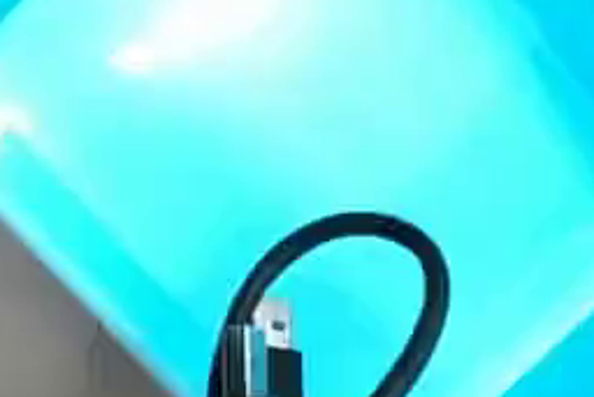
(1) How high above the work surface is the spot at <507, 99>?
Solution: 0.0cm.
